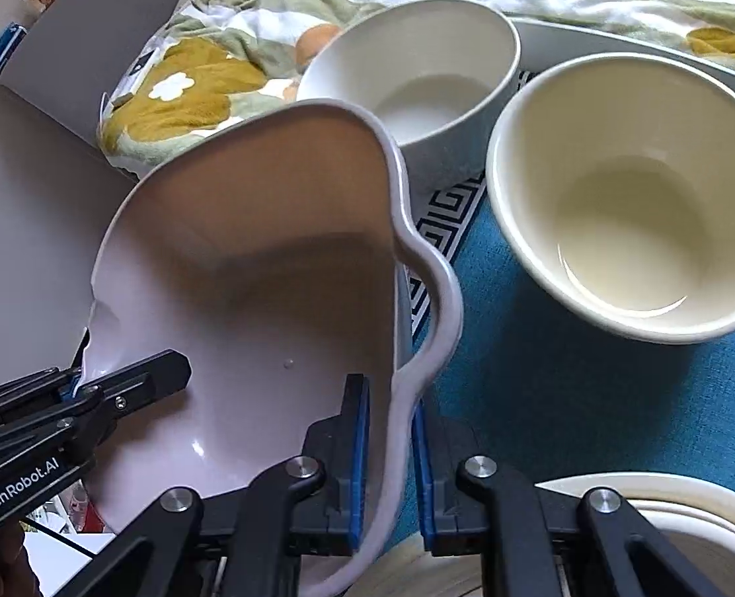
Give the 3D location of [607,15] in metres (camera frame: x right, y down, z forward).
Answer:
(0.333, -0.395, 0.390)

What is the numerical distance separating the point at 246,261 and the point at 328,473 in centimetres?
13.2

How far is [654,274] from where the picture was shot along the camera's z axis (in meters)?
0.140

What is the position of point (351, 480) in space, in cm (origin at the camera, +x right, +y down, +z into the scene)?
(-0.3, 3.7, 7.7)

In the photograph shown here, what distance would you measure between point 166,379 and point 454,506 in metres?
0.130

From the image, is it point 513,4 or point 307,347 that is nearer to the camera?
point 307,347

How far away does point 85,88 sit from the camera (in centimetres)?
62.6

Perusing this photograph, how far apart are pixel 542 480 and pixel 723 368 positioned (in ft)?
0.302

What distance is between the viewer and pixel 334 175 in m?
0.157

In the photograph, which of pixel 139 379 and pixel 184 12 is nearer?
pixel 139 379

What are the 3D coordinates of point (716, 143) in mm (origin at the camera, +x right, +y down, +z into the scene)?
(143, -63, 111)

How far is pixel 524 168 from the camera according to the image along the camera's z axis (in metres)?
0.140

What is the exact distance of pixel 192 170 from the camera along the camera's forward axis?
164mm

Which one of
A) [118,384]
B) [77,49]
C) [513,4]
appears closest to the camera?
[118,384]

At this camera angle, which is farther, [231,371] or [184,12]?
[184,12]

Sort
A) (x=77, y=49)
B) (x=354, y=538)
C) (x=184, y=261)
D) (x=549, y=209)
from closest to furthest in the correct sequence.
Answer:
(x=354, y=538) → (x=549, y=209) → (x=184, y=261) → (x=77, y=49)

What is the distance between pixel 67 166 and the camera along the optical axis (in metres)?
0.744

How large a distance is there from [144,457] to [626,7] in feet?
2.292

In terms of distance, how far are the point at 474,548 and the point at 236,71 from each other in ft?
2.291

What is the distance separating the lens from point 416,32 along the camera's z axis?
21.0 centimetres

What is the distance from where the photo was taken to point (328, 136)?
146mm

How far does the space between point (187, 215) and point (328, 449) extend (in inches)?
5.28

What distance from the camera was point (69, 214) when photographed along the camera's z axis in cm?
79.6
